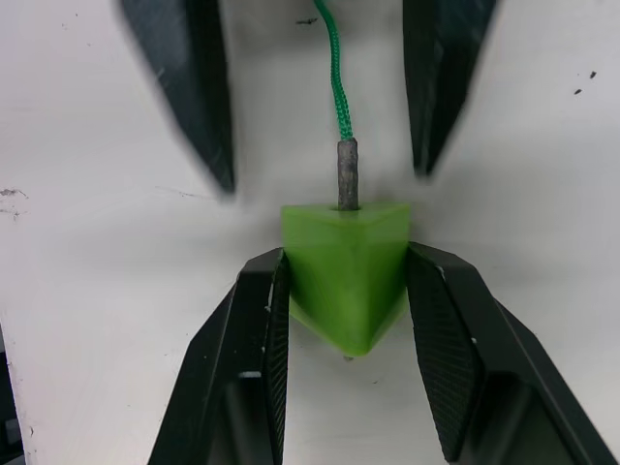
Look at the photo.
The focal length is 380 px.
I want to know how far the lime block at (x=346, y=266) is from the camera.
Around 0.077 metres.
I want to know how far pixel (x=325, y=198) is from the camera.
Around 0.099 metres.
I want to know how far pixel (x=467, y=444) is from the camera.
Around 0.064 metres.
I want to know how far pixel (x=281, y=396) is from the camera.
Around 0.073 metres.
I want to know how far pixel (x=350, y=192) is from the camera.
Around 0.092 metres.
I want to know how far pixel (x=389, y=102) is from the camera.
Around 0.098 metres.
